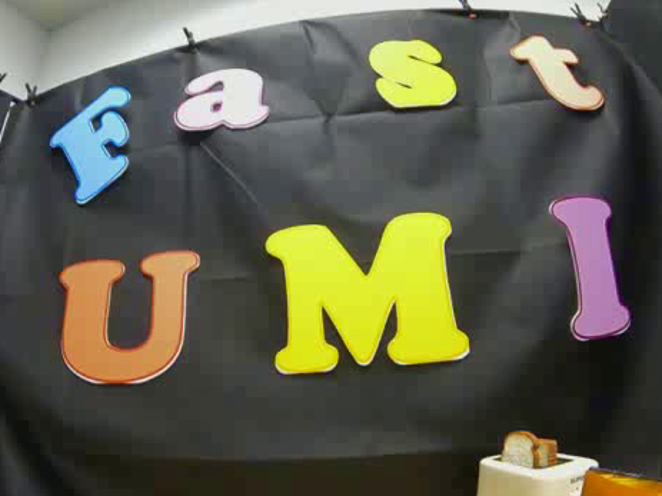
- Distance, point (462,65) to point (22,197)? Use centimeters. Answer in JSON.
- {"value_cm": 108.5}
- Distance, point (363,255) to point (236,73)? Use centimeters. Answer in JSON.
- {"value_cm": 58.0}
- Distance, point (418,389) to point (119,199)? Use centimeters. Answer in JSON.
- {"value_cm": 73.6}
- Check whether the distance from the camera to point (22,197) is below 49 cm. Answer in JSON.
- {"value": false}
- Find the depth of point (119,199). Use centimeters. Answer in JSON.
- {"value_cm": 90.2}
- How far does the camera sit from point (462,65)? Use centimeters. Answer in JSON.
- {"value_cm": 90.6}
